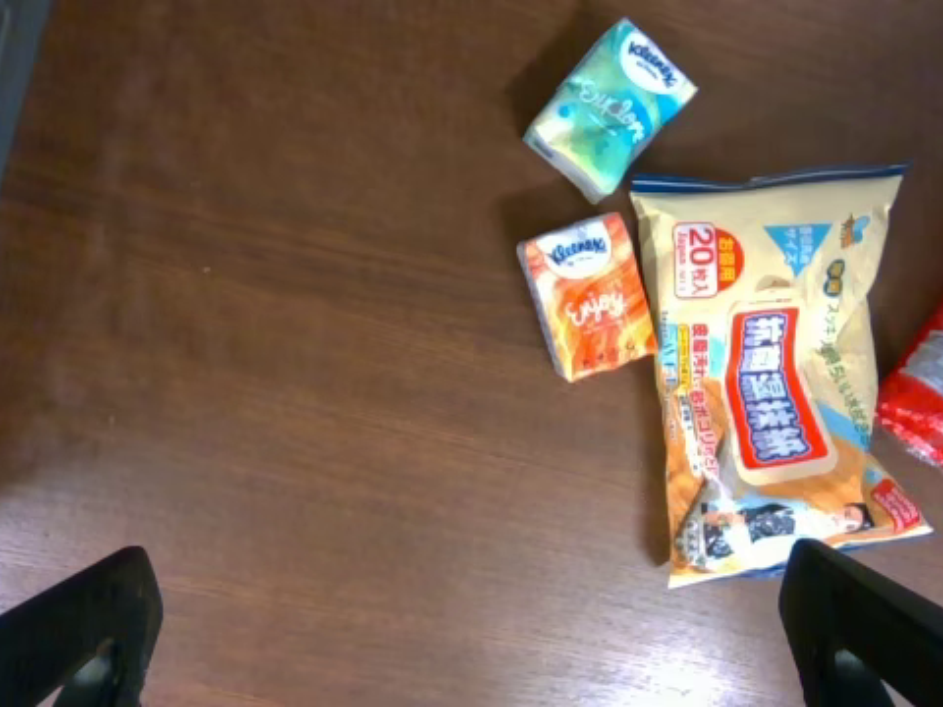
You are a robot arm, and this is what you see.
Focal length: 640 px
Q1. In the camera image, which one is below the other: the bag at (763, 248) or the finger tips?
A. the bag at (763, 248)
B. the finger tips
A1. B. the finger tips

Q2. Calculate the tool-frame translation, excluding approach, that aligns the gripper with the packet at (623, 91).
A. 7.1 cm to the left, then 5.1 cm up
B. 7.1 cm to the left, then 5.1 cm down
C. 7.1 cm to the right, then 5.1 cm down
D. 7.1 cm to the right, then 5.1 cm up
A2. D. 7.1 cm to the right, then 5.1 cm up

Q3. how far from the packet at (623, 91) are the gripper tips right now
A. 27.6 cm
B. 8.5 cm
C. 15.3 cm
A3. A. 27.6 cm

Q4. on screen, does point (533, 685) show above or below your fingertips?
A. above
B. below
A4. B. below

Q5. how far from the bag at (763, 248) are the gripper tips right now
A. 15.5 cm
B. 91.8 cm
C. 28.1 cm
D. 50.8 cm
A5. C. 28.1 cm

